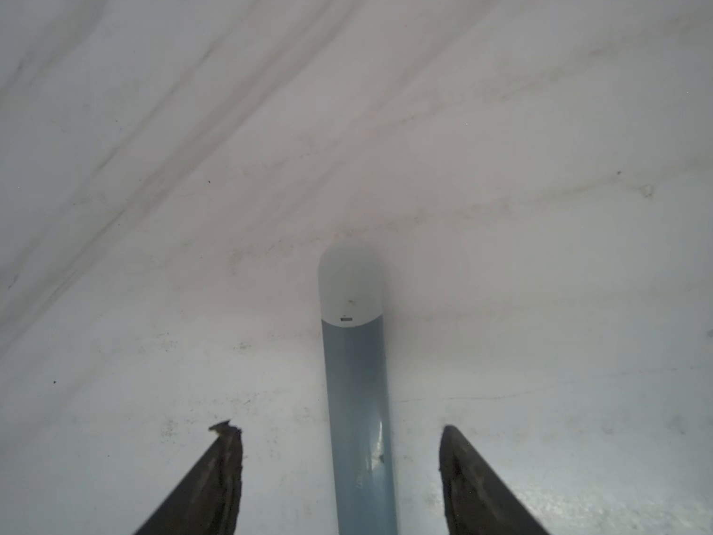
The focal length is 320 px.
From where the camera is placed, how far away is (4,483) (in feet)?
0.72

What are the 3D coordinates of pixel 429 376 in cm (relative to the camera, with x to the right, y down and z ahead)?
(3.2, 4.5, 14.1)

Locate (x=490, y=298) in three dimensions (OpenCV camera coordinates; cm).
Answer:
(5.5, 1.2, 13.5)

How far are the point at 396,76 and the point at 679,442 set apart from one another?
6.88 inches

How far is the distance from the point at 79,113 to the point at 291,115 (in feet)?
0.49

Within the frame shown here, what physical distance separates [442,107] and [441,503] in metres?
0.16

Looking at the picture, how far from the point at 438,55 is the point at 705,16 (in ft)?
0.30

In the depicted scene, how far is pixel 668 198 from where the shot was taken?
0.399 feet

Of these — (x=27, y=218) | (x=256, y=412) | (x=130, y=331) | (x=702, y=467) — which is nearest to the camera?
(x=702, y=467)

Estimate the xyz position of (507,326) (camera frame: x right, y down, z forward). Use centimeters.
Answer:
(6.2, 2.2, 13.4)

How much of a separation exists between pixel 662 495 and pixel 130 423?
0.26 meters

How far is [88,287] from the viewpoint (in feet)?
0.64

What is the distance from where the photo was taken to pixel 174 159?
0.18 m

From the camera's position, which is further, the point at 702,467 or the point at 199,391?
the point at 199,391

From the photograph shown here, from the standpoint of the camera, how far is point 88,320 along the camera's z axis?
19.5 centimetres

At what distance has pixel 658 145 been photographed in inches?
4.81

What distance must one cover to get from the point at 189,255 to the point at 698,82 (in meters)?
0.23

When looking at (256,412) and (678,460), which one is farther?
(256,412)

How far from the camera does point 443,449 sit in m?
0.10

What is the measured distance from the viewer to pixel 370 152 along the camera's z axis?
14.8cm

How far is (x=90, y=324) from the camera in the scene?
0.639 feet

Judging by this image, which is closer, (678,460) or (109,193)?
(678,460)

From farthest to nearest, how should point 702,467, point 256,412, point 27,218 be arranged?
point 27,218 → point 256,412 → point 702,467
